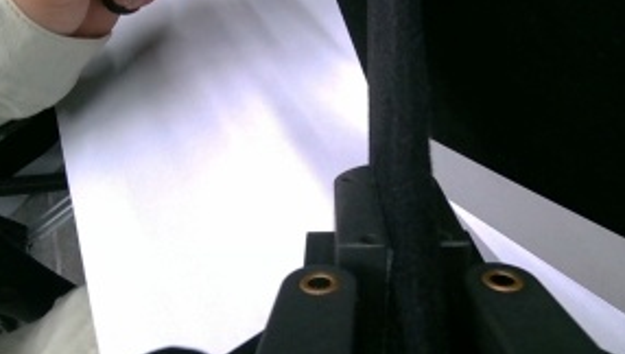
### From this vantage point, how far off is point [372, 285]? No need to be exact.
approx. 3 in

### Estimate how far point [114, 237] lies from point [167, 79] in the physical scene. No need to be exact.
approx. 4 in

### Which is nearer to us in this shot, point [31, 269] or point [114, 254]?
point [114, 254]

### Camera-wise, point [167, 79] or point [114, 237], which is closer?
point [114, 237]

### depth from camera for point [156, 293]
No need to be exact.
approx. 9 in

### What's the spatial distance between point [156, 293] and point [31, 269]? No need to be exact.
approx. 12 in

